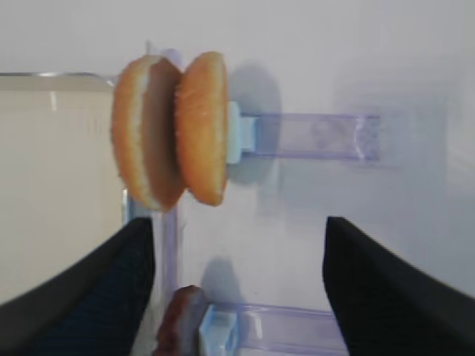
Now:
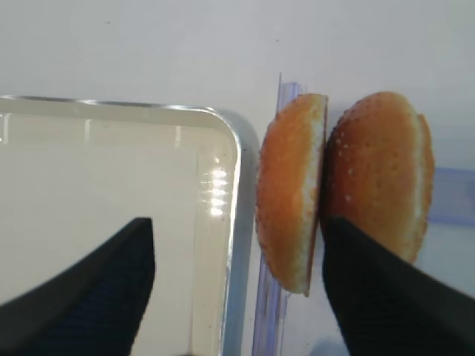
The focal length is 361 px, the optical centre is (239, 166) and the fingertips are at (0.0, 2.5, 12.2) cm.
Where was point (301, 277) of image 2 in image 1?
[147, 193]
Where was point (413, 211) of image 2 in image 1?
[214, 137]
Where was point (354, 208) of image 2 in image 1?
[180, 139]
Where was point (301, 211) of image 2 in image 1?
[130, 141]
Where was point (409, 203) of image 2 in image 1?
[210, 131]
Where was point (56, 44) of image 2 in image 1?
out of view
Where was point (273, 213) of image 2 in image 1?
[117, 147]
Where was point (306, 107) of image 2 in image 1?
[135, 65]
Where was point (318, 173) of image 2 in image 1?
[146, 114]
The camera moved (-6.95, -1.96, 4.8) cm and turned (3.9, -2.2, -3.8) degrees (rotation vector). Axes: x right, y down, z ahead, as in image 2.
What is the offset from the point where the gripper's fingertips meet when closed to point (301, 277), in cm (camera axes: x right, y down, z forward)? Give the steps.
In image 1: (147, 193)
Lens distortion: small
Corrected for the turn = (147, 193) rotated by (-3.9, 2.2, 3.8) degrees = (159, 212)
Parallax in x = 159 - 301 = -142 px
Pixels from centre = 159 - 239 = -80 px
Depth = (focal length * move right - pixels from centre * move ahead) / parallax = (361 * (-6.95) - (-80) * 4.8) / (-142) = (-2508.95 - (-384)) / (-142) = -2124.95 / (-142) = 15.0 cm
Right of the camera = (x - centre x) * depth / focal length = (301 - 239) * 15.0 / 361 = 2.6 cm
Down from the camera = (y - centre y) * depth / focal length = (277 - 166) * 15.0 / 361 = 4.6 cm
From the fingertips = (right, down, depth) - fingertips = (2.6, 4.6, 15.0) - (0.0, 2.5, 12.2) = (2.6, 2.1, 2.8) cm
Between the fingers? no
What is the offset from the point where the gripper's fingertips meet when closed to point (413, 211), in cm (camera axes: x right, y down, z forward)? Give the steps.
In image 1: (214, 137)
Lens distortion: small
Corrected for the turn = (214, 137) rotated by (-3.9, 2.2, 3.8) degrees = (229, 161)
Parallax in x = 229 - 413 = -184 px
Pixels from centre = 229 - 239 = -10 px
Depth = (focal length * move right - pixels from centre * move ahead) / parallax = (361 * (-6.95) - (-10) * 4.8) / (-184) = (-2508.95 - (-48)) / (-184) = -2460.95 / (-184) = 13.4 cm
Right of the camera = (x - centre x) * depth / focal length = (413 - 239) * 13.4 / 361 = 6.5 cm
Down from the camera = (y - centre y) * depth / focal length = (211 - 166) * 13.4 / 361 = 1.7 cm
From the fingertips = (right, down, depth) - fingertips = (6.5, 1.7, 13.4) - (0.0, 2.5, 12.2) = (6.5, -0.8, 1.2) cm
Between the fingers? no
